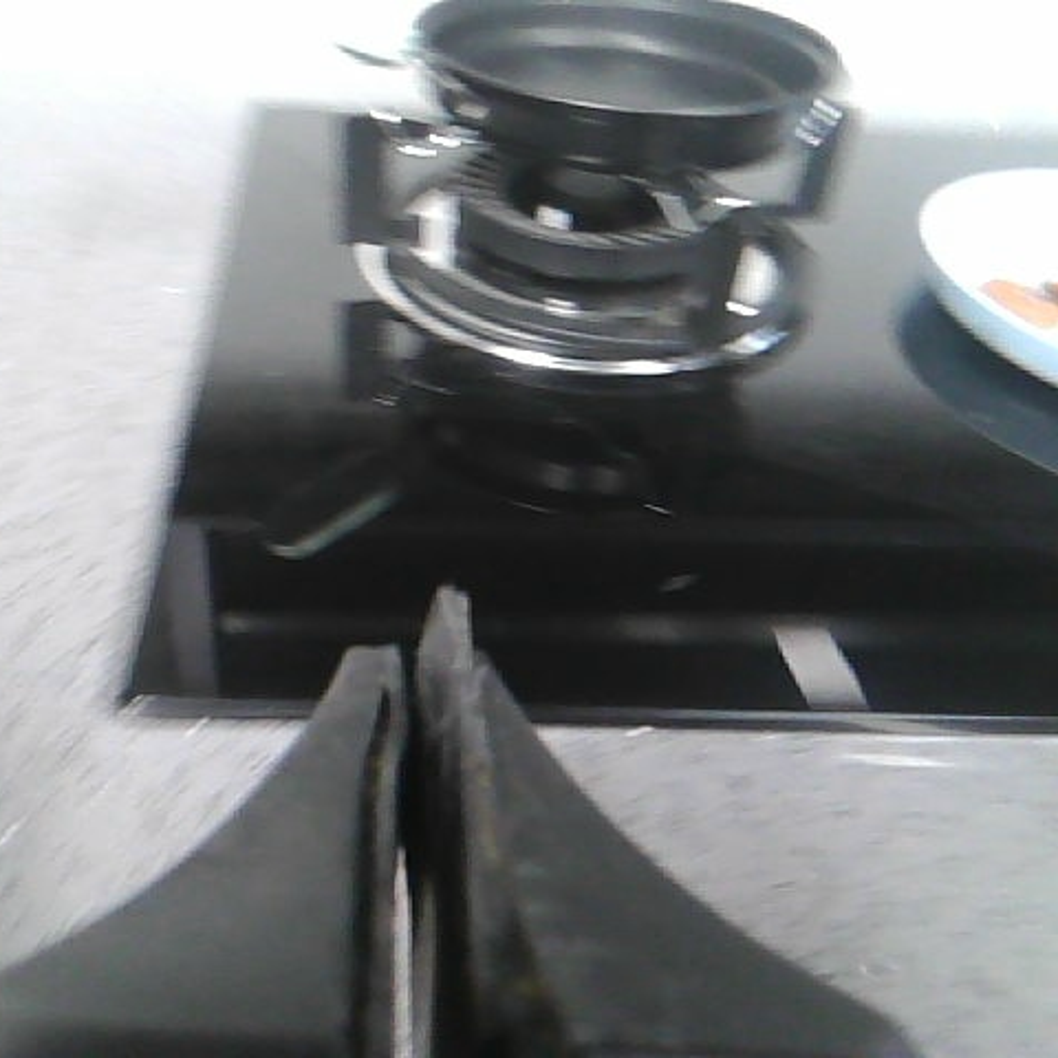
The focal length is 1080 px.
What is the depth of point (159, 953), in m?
0.061
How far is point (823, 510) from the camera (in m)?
0.330
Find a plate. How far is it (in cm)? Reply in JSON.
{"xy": [1026, 225], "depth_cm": 49.2}
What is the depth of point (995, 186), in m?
0.501
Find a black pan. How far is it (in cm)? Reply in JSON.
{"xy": [629, 87], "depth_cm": 44.7}
